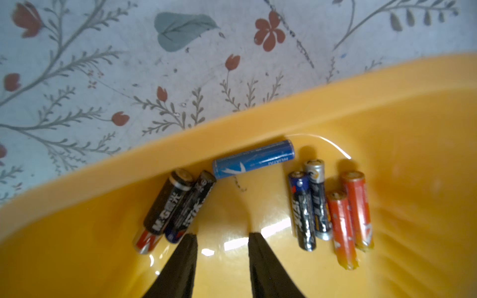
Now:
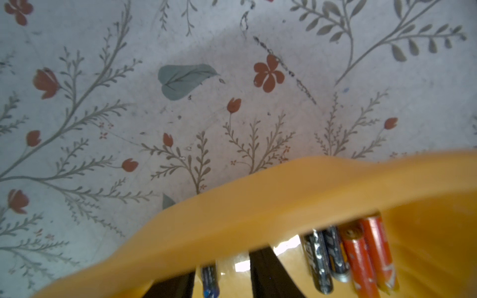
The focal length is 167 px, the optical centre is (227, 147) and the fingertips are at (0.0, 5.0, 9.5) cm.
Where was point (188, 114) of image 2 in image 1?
[184, 68]
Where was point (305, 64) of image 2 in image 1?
[307, 25]
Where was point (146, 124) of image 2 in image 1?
[140, 75]
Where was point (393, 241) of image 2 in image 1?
[373, 204]
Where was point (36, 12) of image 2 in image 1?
out of view
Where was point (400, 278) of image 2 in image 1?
[376, 238]
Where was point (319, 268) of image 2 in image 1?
[305, 226]
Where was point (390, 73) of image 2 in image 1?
[386, 42]
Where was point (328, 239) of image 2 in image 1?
[315, 199]
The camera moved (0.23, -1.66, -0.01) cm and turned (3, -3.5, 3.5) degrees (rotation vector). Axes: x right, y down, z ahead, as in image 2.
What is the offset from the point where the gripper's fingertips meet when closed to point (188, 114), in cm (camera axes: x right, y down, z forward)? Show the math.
In image 1: (184, 68)
Lens distortion: small
Corrected for the turn = (184, 68) rotated by (-3, 3.5, -3.5) degrees = (191, 82)
Parallax in y = 82 - 114 = -32 px
Pixels from centre = 82 - 147 = -65 px
Depth = (focal length · move down - pixels from centre · move ahead) / parallax = (167 · (-1.66) - (-65) · (-0.01)) / (-32) = (-277.22 - 0.65) / (-32) = -277.87 / (-32) = 8.7 cm
Right of the camera = (x - centre x) · depth / focal length = (188 - 227) · 8.7 / 167 = -2.0 cm
Down from the camera = (y - centre y) · depth / focal length = (114 - 147) · 8.7 / 167 = -1.7 cm
Offset = (right, down, depth) - fingertips = (-2.0, -1.7, 8.7) - (0.0, 5.0, 9.5) = (-2.0, -6.7, -0.8) cm
Between the fingers? no
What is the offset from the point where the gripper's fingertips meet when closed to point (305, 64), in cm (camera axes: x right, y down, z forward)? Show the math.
In image 1: (307, 25)
Lens distortion: small
Corrected for the turn = (307, 25) rotated by (-3, 3.5, -3.5) degrees = (309, 30)
Parallax in y = 30 - 64 = -34 px
Pixels from centre = 30 - 147 = -117 px
Depth = (focal length · move down - pixels from centre · move ahead) / parallax = (167 · (-1.66) - (-117) · (-0.01)) / (-34) = (-277.22 - 1.17) / (-34) = -278.39 / (-34) = 8.2 cm
Right of the camera ≈ 3.9 cm
Down from the camera ≈ -3.8 cm
Offset = (right, down, depth) - fingertips = (3.9, -3.8, 8.2) - (0.0, 5.0, 9.5) = (3.9, -8.8, -1.3) cm
Between the fingers? no
